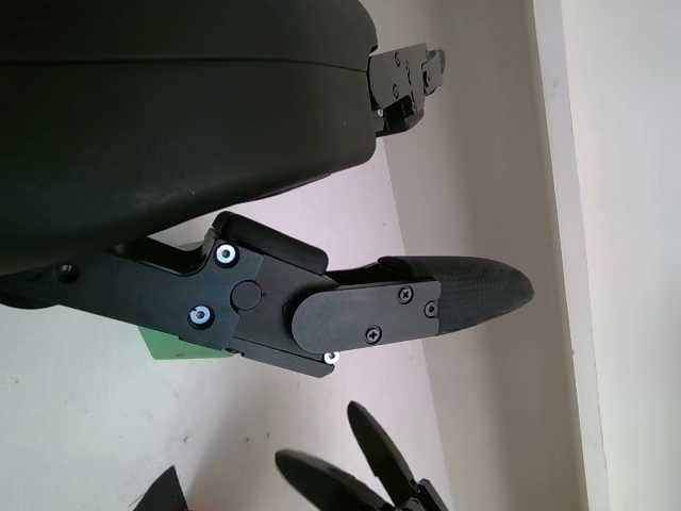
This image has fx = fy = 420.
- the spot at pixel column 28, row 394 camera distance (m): 0.154
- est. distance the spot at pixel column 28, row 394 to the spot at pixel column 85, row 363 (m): 0.023
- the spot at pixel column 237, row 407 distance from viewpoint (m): 0.261
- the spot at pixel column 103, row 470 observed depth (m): 0.178
